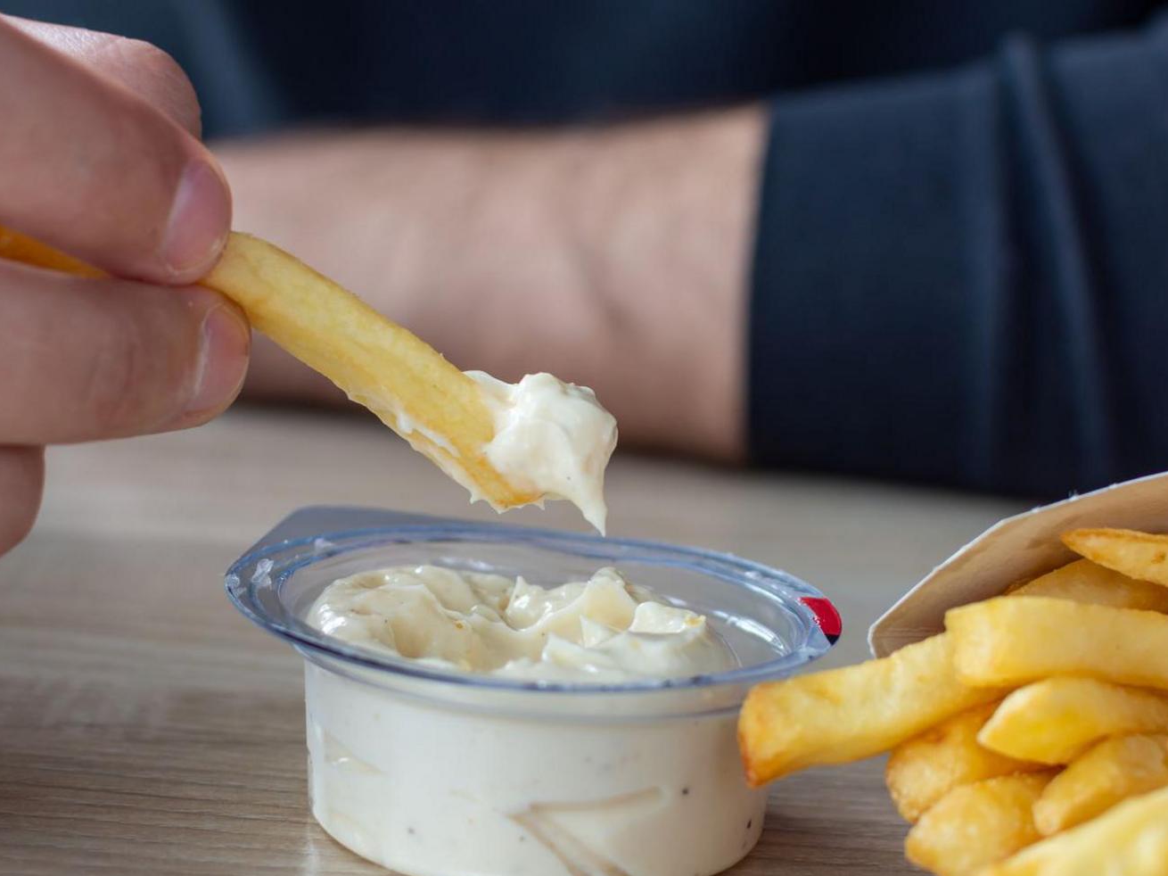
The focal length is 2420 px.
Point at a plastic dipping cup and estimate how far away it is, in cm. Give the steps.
Location: (529, 739)
Edges: (236, 605), (765, 795)
Size in the image = sqrt((765 - 236)^2 + (795 - 605)^2) = 562 px
Real size: about 6.3 cm
Depth = focal length * real size / size in the image = 2420 * 6.3 / 562 = 27.1 cm
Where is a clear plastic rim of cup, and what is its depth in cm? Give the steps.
Location: (719, 567)
Edges: (226, 582), (832, 614)
Size in the image = sqrt((832 - 226)^2 + (614 - 582)^2) = 607 px
Real size: about 7.5 cm
Depth = focal length * real size / size in the image = 2420 * 7.5 / 607 = 29.9 cm
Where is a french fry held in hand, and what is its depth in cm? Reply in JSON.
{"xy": [329, 346], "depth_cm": 27.3}
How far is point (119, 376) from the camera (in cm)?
26.9
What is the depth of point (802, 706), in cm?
25.7
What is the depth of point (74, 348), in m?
0.265
